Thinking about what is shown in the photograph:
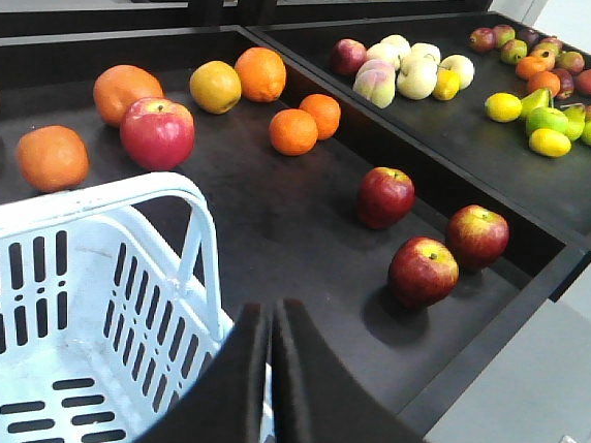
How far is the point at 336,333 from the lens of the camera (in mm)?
558

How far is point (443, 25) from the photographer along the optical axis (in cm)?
151.9

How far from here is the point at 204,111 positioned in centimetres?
84.0

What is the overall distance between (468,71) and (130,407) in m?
1.057

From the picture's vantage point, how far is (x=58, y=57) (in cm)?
74.6

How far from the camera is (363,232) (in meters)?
0.706

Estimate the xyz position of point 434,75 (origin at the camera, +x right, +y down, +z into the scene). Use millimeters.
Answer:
(299, -315, 1115)

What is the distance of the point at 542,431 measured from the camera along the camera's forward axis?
1.330 m

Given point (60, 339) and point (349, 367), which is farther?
point (349, 367)

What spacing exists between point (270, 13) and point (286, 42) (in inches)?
2.73

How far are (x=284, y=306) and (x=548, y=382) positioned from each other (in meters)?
1.604

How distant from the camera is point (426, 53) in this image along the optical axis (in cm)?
115.6

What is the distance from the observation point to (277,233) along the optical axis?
0.652m

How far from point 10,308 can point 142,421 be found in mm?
140

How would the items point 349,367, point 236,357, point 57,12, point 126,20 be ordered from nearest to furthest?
point 236,357, point 349,367, point 57,12, point 126,20

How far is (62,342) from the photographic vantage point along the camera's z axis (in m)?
0.447

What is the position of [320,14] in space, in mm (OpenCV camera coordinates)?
(62, -509, 1253)

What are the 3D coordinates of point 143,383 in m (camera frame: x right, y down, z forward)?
(-0.125, 0.133, 0.418)

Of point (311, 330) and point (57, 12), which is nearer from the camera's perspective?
point (311, 330)

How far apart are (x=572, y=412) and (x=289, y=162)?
114.5 centimetres

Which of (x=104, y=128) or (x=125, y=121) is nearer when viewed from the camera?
(x=125, y=121)

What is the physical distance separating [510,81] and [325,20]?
0.544m

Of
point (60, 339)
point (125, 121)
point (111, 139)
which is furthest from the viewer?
point (111, 139)
